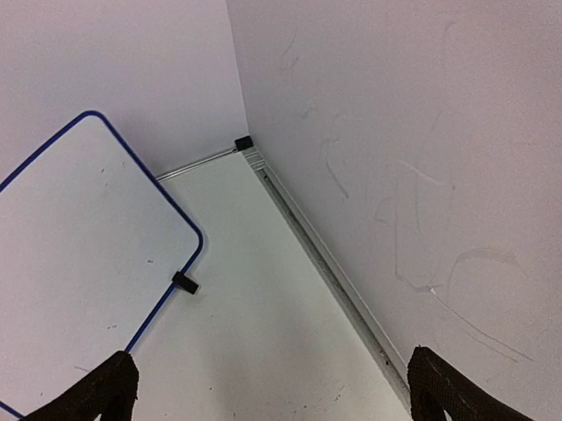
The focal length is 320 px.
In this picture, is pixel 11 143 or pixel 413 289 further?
pixel 11 143

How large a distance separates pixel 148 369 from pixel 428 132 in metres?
0.345

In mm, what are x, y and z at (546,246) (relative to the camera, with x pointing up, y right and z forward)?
(-18, 135, 121)

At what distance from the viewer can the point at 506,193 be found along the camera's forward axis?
140mm

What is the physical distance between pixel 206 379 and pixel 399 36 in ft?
1.118

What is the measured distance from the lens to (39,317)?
228 mm

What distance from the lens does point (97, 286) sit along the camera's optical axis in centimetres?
27.8

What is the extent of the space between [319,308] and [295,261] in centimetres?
6.9

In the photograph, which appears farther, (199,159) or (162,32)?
(199,159)

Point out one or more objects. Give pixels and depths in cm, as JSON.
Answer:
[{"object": "metal rail", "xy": [326, 266], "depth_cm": 37.1}]

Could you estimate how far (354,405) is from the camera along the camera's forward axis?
25.6cm

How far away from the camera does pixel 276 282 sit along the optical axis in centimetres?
36.1

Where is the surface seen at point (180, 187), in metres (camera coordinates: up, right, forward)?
(0.038, -0.163, 0.497)

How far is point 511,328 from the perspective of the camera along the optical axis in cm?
15.6

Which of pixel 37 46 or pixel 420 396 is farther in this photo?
pixel 37 46

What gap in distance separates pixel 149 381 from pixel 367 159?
1.023ft

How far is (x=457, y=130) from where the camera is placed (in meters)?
0.160

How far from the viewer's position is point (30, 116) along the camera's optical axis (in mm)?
389
